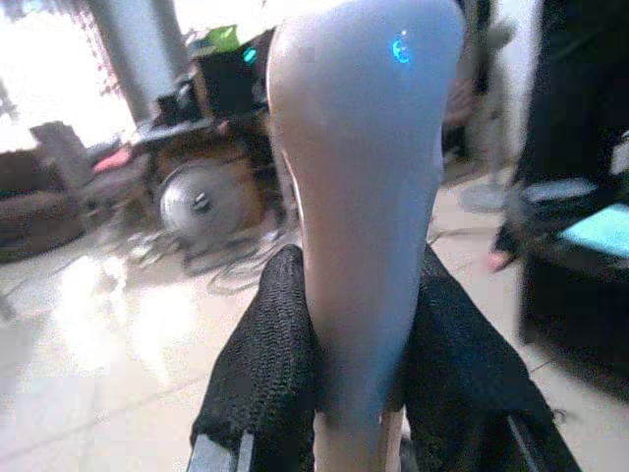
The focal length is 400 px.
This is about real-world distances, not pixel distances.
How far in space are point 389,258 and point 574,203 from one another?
1012mm

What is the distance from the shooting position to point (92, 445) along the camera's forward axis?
1008 mm

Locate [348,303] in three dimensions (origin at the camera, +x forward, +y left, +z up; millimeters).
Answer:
(63, -5, -10)

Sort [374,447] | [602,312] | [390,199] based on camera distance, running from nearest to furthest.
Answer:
1. [390,199]
2. [374,447]
3. [602,312]

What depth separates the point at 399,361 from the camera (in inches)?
2.69

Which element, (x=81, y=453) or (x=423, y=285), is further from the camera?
(x=81, y=453)

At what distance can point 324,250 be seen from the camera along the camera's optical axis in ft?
0.203

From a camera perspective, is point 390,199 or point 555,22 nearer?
point 390,199

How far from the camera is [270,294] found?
0.229 ft

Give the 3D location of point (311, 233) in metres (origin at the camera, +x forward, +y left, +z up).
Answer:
(0.064, 0.001, 0.001)

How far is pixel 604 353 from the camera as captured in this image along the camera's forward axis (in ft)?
2.831

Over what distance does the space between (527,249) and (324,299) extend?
94.7 centimetres

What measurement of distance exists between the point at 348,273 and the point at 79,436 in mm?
1284

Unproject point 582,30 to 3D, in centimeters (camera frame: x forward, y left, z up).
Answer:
(91.7, -61.8, 48.7)

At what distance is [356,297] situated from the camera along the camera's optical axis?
0.204ft

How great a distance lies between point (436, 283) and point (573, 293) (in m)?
0.968

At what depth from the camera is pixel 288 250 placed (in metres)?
0.102

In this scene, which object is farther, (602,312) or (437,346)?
(602,312)

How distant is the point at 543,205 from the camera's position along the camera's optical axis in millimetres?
921

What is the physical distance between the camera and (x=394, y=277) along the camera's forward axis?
6.1 centimetres

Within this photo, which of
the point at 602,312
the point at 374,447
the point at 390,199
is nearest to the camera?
the point at 390,199
